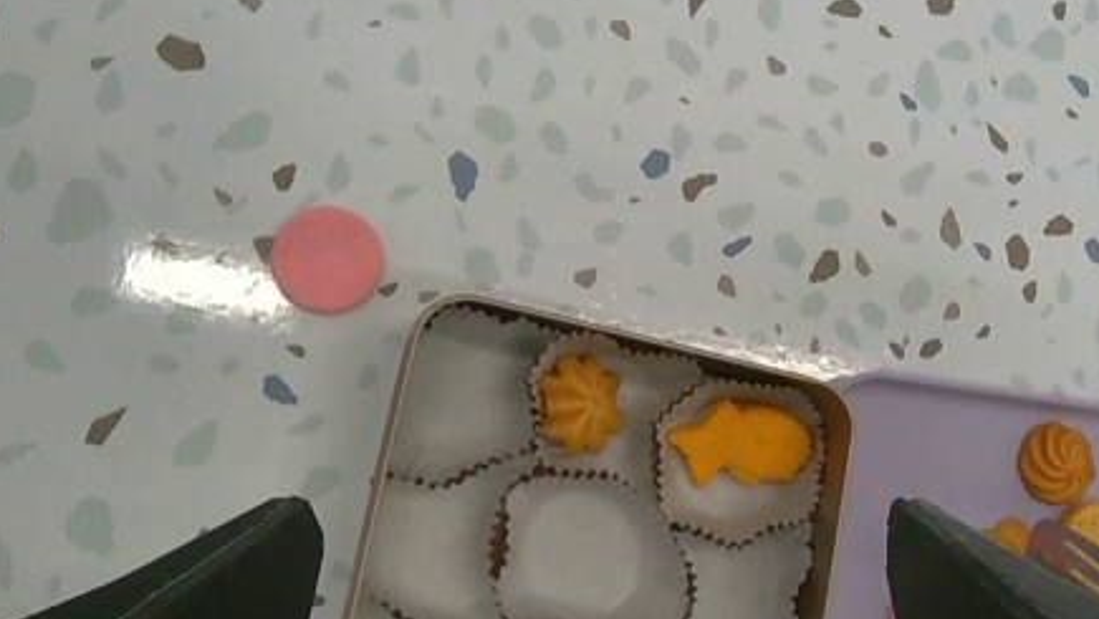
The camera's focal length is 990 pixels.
<question>Must the pink disc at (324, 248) go left or right to be in the horizontal centre of the picture?
[A] right
[B] left</question>
<answer>[A]</answer>
<question>width of the pink disc more than 2 centimetres?
[A] Yes
[B] No</question>
<answer>[A]</answer>
<question>To be placed on the purple tray at (936, 443), does the pink disc have to go down or up in the frame?
[A] down
[B] up</question>
<answer>[A]</answer>
